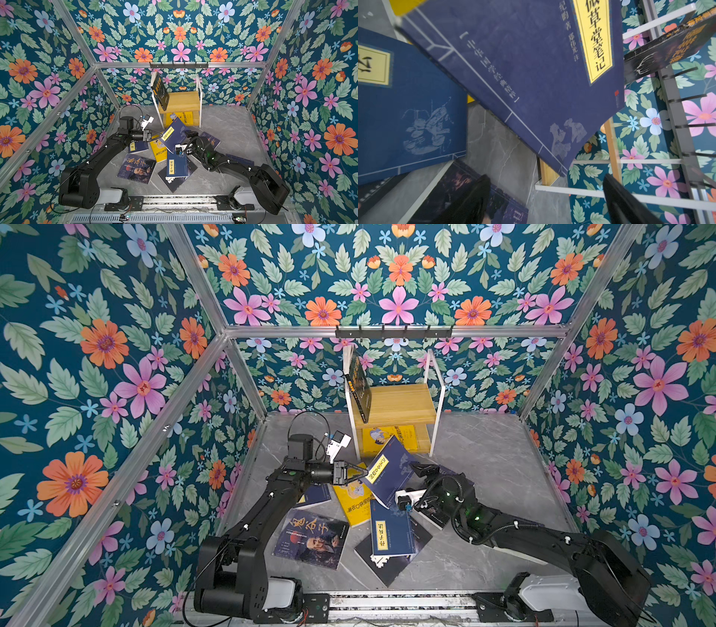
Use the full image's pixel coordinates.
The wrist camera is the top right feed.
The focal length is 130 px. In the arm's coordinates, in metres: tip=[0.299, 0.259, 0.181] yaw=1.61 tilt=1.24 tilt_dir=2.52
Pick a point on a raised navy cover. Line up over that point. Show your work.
Raised navy cover: pixel (522, 77)
Spot straight below the gripper: (543, 179)
Error right in the picture ≈ -0.029 m
Error up in the picture ≈ 0.069 m
Picture right, in the arm's axes = (cos(yaw), sin(yaw)) = (cos(1.61), sin(1.61)) = (-0.039, 0.999)
Picture up, in the arm's axes = (-sin(yaw), cos(yaw)) = (-0.999, -0.039)
Move = error right * picture right + error up * picture up = -0.029 * (-0.039, 0.999) + 0.069 * (-0.999, -0.039) = (-0.068, -0.032) m
New position = tip + move = (0.299, 0.259) + (-0.068, -0.032) = (0.231, 0.227) m
Distance to move = sqrt((-0.068)^2 + (-0.032)^2) = 0.075 m
Lined up before the move (within 0.02 m)? 0.075 >= 0.02, so no
